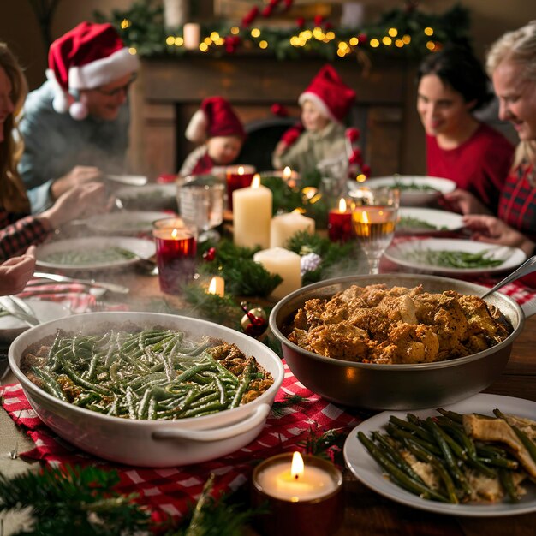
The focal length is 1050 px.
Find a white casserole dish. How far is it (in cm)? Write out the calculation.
Pixel: (150, 432)
Edges: (21, 384), (265, 414)
Span in pixels = sqrt((265 - 21)**2 + (414 - 384)**2) = 246 px
Actual span ~ 30.2 cm
Distance = focal length * actual span / span in pixels = 1050 * 30.2 / 246 = 128.9 cm
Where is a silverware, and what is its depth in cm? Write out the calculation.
Pixel: (84, 282)
Edges: (33, 273), (129, 289)
Span in pixels = sqrt((129 - 33)**2 + (289 - 273)**2) = 97 px
Actual span ~ 16.9 cm
Distance = focal length * actual span / span in pixels = 1050 * 16.9 / 97 = 182.9 cm
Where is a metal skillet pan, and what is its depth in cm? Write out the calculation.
Pixel: (395, 377)
Edges: (282, 348), (508, 356)
Span in pixels = sqrt((508 - 282)**2 + (356 - 348)**2) = 226 px
Actual span ~ 29.3 cm
Distance = focal length * actual span / span in pixels = 1050 * 29.3 / 226 = 136.1 cm
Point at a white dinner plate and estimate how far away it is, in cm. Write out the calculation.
Pixel: (453, 245)
Edges: (384, 253), (525, 257)
Span in pixels = sqrt((525 - 384)**2 + (257 - 253)**2) = 141 px
Actual span ~ 27.1 cm
Distance = focal length * actual span / span in pixels = 1050 * 27.1 / 141 = 201.8 cm
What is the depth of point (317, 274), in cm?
186.0
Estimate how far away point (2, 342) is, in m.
1.566
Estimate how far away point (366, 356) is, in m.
1.390
